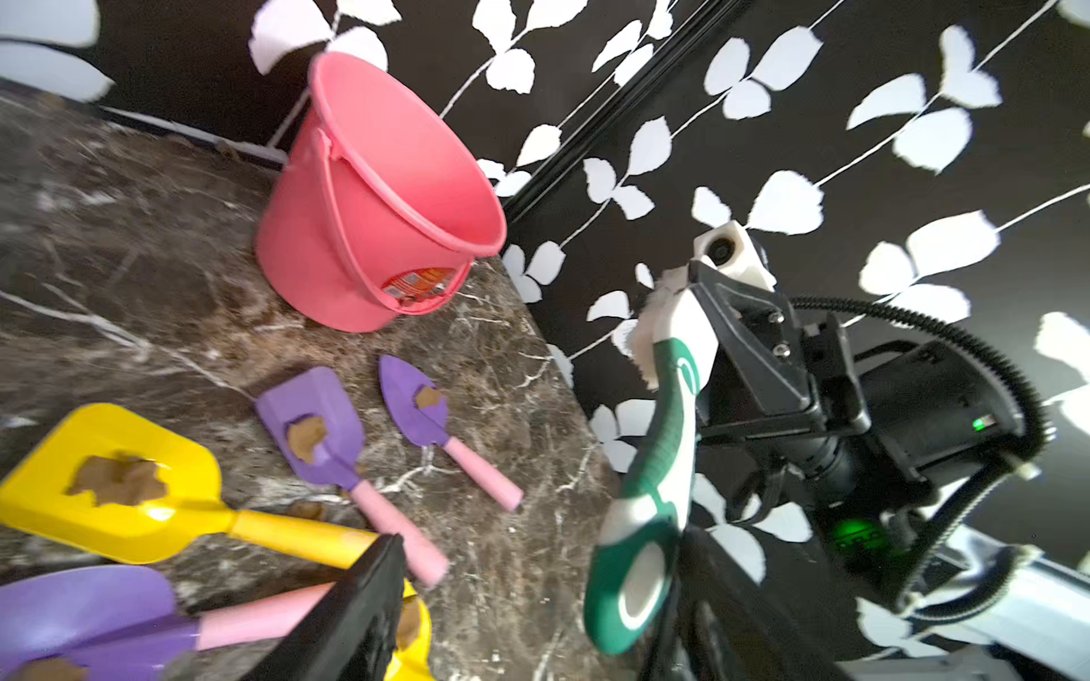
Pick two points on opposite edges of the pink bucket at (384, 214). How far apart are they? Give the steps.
Physical span: about 24.4 cm
Edges: (349, 331), (424, 103)
Span in pixels = sqrt((424 - 349)^2 + (331 - 103)^2) = 240 px
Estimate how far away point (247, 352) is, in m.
0.324
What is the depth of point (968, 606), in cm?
24.5
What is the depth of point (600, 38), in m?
0.603
